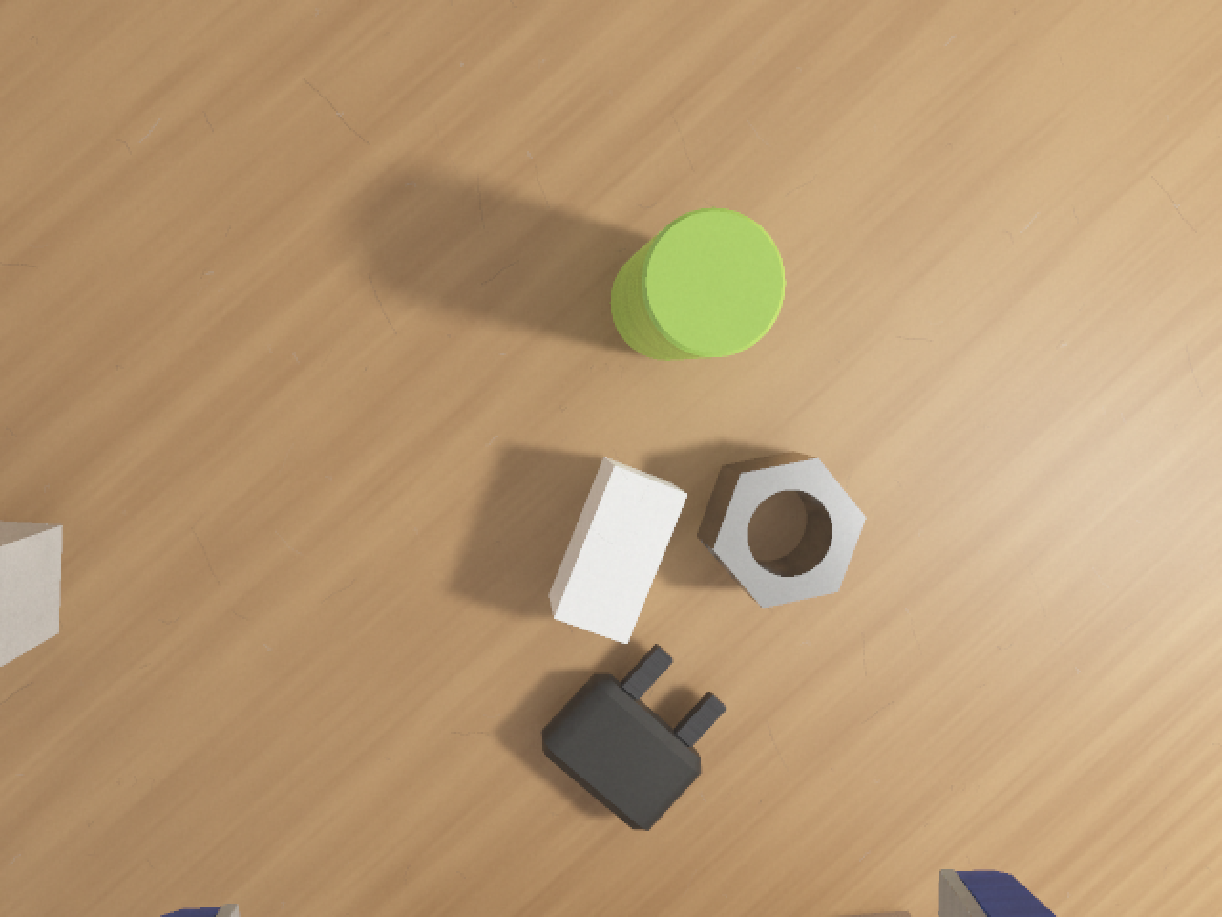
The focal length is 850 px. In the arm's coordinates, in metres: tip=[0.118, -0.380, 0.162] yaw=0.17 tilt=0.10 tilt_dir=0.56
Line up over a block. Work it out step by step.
Block: pixel (615, 551)
Going straight down, the gripper lands at: (537, 582)
Offset right in the image ~ 0.020 m
Offset up in the image ~ 0.014 m
Image right, in the arm's axes = (cos(yaw), sin(yaw)) = (cos(0.17), sin(0.17)) = (0.986, 0.169)
Image up, in the arm's axes = (-sin(yaw), cos(yaw)) = (-0.169, 0.986)
Move = offset right * image right + offset up * image up = 0.020 * (0.986, 0.169) + 0.014 * (-0.169, 0.986) = (0.017, 0.017) m
Target = tip + move = (0.118, -0.380) + (0.017, 0.017) = (0.135, -0.363) m
Length of the move = sqrt(0.017**2 + 0.017**2) = 0.024 m
Lined up already (within 0.02 m)? 0.024 >= 0.02, so no
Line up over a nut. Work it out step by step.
Nut: pixel (816, 545)
Going straight down, the gripper lands at: (537, 582)
Offset right in the image ~ 0.080 m
Offset up in the image ~ 0.010 m
Image right, in the arm's axes = (cos(yaw), sin(yaw)) = (cos(0.17), sin(0.17)) = (0.986, 0.169)
Image up, in the arm's axes = (-sin(yaw), cos(yaw)) = (-0.169, 0.986)
Move = offset right * image right + offset up * image up = 0.080 * (0.986, 0.169) + 0.010 * (-0.169, 0.986) = (0.077, 0.023) m
Target = tip + move = (0.118, -0.380) + (0.077, 0.023) = (0.195, -0.357) m
Length of the move = sqrt(0.077**2 + 0.023**2) = 0.080 m
Lined up already (within 0.02 m)? 0.080 >= 0.02, so no
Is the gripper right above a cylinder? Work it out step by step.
Cylinder: pixel (699, 287)
Going straight down, the gripper lands at: (537, 582)
Offset right in the image ~ 0.036 m
Offset up in the image ~ 0.079 m
Image right, in the arm's axes = (cos(yaw), sin(yaw)) = (cos(0.17), sin(0.17)) = (0.986, 0.169)
Image up, in the arm's axes = (-sin(yaw), cos(yaw)) = (-0.169, 0.986)
Move = offset right * image right + offset up * image up = 0.036 * (0.986, 0.169) + 0.079 * (-0.169, 0.986) = (0.022, 0.084) m
Target = tip + move = (0.118, -0.380) + (0.022, 0.084) = (0.140, -0.296) m
Length of the move = sqrt(0.022**2 + 0.084**2) = 0.087 m
Lined up (within 0.02 m)? 0.087 >= 0.02, so no
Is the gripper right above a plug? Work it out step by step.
Plug: pixel (629, 742)
Going straight down, the gripper lands at: (537, 582)
Offset right in the image ~ 0.024 m
Offset up in the image ~ -0.045 m
Image right, in the arm's axes = (cos(yaw), sin(yaw)) = (cos(0.17), sin(0.17)) = (0.986, 0.169)
Image up, in the arm's axes = (-sin(yaw), cos(yaw)) = (-0.169, 0.986)
Move = offset right * image right + offset up * image up = 0.024 * (0.986, 0.169) + (-0.045) * (-0.169, 0.986) = (0.031, -0.040) m
Target = tip + move = (0.118, -0.380) + (0.031, -0.040) = (0.149, -0.420) m
Length of the move = sqrt(0.031**2 + (-0.040)**2) = 0.051 m
Lined up (within 0.02 m)? 0.051 >= 0.02, so no
